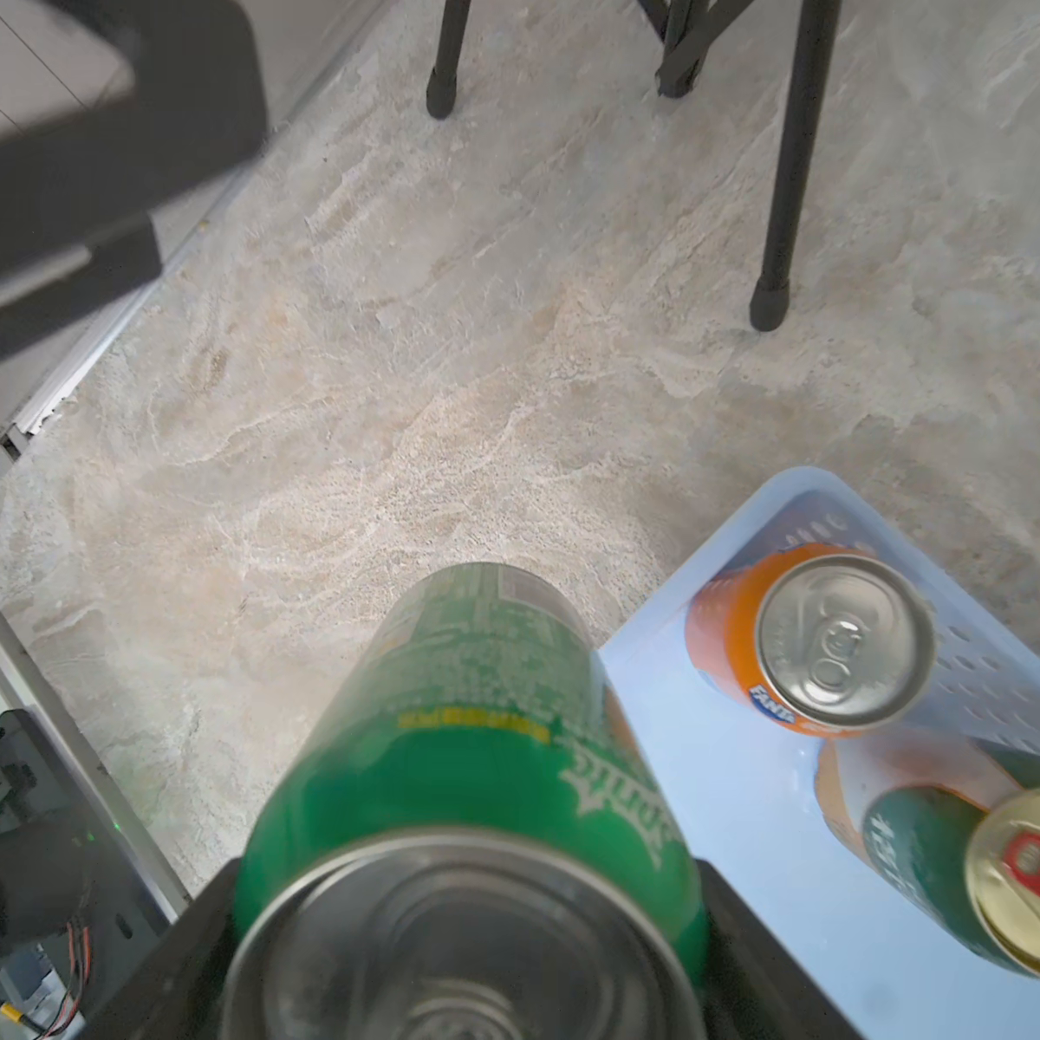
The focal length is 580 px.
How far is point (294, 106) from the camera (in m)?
0.41
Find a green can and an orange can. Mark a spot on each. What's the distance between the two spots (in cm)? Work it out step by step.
Green can: at (472, 882), depth ≈ 6.6 cm
Orange can: at (808, 633), depth ≈ 19.9 cm
Gap in the image plane ≈ 11.7 cm
Depth gap = 19.9 − 6.6 = 13.3 cm
Total distance = √(gap in the image plane² + depth gap²) = √(11.7² + 13.3²) = 17.7 cm
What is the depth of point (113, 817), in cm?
37.7
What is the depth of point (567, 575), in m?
0.34
